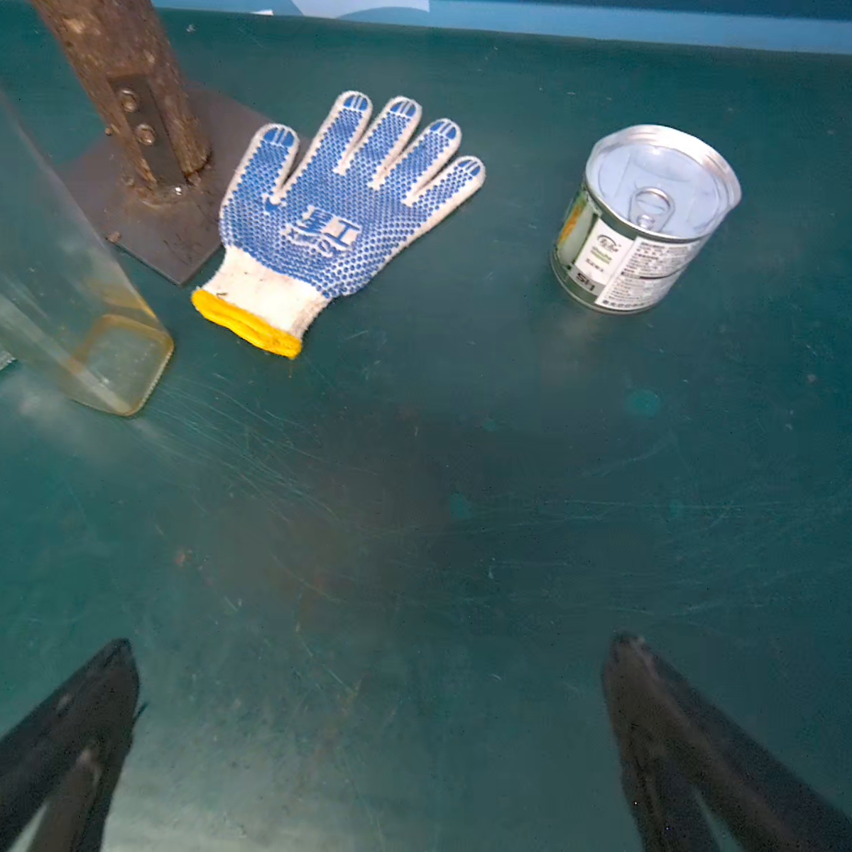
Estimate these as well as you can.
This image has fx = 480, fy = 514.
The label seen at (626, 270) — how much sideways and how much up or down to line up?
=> right 14.3 cm, up 2.9 cm
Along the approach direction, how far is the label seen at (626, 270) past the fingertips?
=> 20.2 cm
